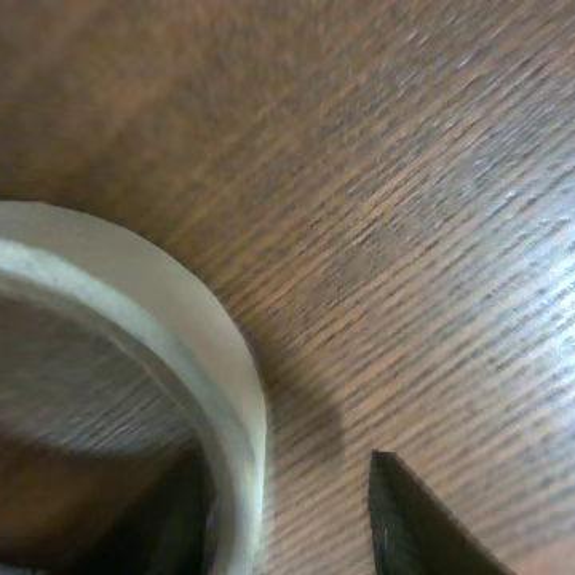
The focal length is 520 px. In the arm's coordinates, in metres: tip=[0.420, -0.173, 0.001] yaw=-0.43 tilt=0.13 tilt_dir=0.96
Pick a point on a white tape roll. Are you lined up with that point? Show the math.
White tape roll: at (32, 249)
Going straight down, the gripper lands at: (287, 441)
Offset right in the image: about -0.037 m
Offset up in the image: about 0.045 m
Image right, in the arm's axes = (cos(yaw), sin(yaw)) = (cos(-0.43), sin(-0.43)) = (0.909, -0.417)
Image up, in the arm's axes = (-sin(yaw), cos(yaw)) = (0.417, 0.909)
Move = offset right * image right + offset up * image up = -0.037 * (0.909, -0.417) + 0.045 * (0.417, 0.909) = (-0.015, 0.056) m
Target = tip + move = (0.420, -0.173) + (-0.015, 0.056) = (0.405, -0.117) m
Distance to move = sqrt((-0.015)^2 + 0.056^2) = 0.058 m
Lined up (within 0.02 m)? 0.058 >= 0.02, so no
